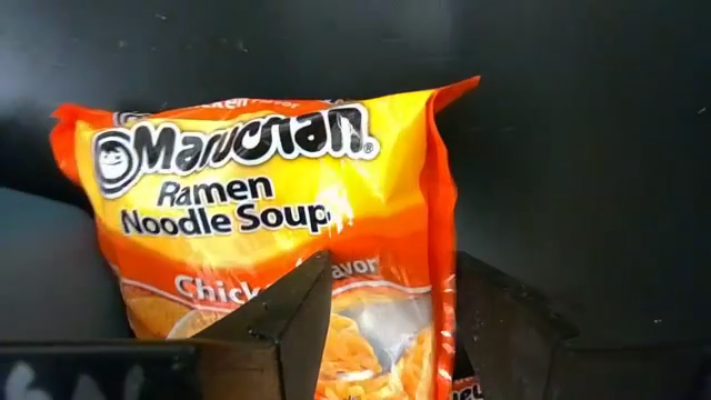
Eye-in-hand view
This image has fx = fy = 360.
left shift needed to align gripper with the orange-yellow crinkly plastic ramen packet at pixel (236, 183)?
Yes
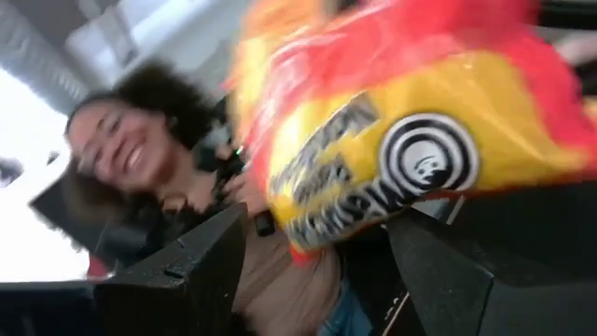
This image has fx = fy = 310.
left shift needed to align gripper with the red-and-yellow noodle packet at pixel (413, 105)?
No
